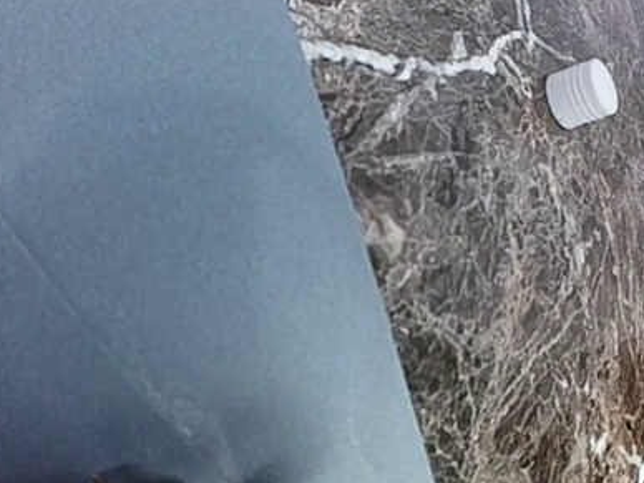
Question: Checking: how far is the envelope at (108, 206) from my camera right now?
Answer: 9cm

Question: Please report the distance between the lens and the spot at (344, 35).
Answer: 14cm

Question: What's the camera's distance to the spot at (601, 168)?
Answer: 24cm

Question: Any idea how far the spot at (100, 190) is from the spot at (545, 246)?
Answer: 15cm

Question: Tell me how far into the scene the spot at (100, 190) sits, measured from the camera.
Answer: 9cm

